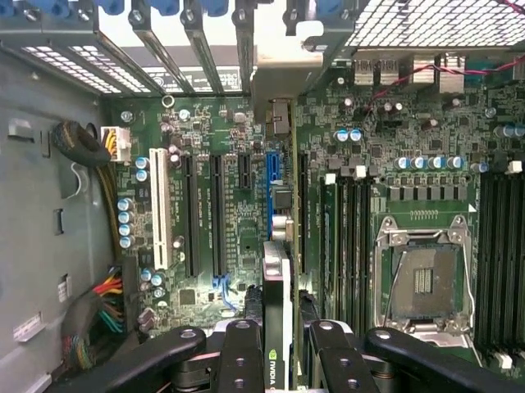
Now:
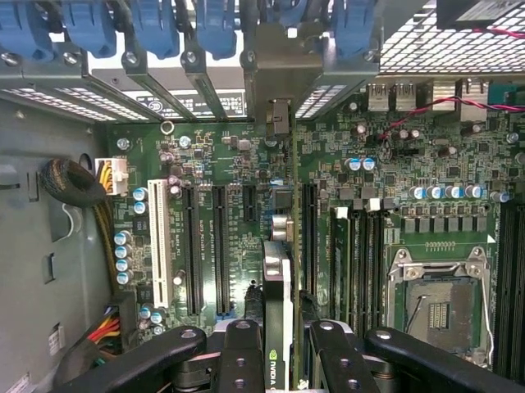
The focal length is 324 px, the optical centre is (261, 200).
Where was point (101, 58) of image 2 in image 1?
[110, 15]
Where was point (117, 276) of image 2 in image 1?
[120, 240]
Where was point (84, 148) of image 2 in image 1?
[90, 118]
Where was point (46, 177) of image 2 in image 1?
[57, 136]
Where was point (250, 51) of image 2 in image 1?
[241, 10]
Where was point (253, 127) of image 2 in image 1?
[247, 101]
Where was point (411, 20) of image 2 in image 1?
out of view
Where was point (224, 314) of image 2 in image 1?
[220, 277]
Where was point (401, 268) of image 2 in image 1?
[387, 234]
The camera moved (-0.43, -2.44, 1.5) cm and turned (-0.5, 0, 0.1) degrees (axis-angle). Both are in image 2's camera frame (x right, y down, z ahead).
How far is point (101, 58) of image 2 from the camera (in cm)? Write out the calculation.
Match in image 1: (110, 15)
Lens distortion: small
Corrected for the turn = (110, 15) rotated by (0.5, 0, -0.1) degrees = (109, 11)
Disparity in y = 11 - 58 = -47 px
Pixels from centre = 11 - 200 = -189 px
Depth = (focal length * move down - pixels from centre * move ahead) / disparity = (324 * (-2.44) - (-189) * 1.5) / (-47) = (-790.56 - (-283.5)) / (-47) = -507.06 / (-47) = 10.8 cm
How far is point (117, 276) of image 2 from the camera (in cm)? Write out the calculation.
Match in image 1: (120, 240)
Lens distortion: small
Corrected for the turn = (120, 240) rotated by (0.5, 0, -0.1) degrees = (120, 237)
Disparity in y = 237 - 276 = -39 px
Pixels from centre = 237 - 200 = 37 px
Depth = (focal length * move down - pixels from centre * move ahead) / disparity = (324 * (-2.44) - 37 * 1.5) / (-39) = (-790.56 - 55.5) / (-39) = -846.06 / (-39) = 21.7 cm
